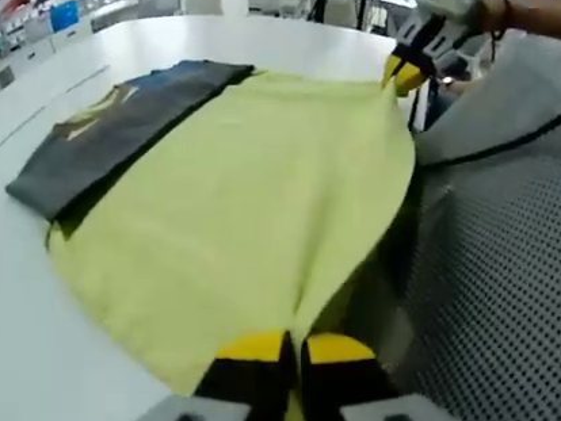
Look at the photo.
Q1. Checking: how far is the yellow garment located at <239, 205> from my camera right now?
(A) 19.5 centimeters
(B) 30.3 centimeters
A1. A

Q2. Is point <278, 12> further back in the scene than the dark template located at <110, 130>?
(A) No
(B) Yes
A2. B

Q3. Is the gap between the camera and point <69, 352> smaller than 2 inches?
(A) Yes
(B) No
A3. B

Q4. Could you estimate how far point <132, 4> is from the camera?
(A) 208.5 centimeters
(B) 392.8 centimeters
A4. A

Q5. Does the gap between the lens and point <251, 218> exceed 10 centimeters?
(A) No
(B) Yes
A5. B

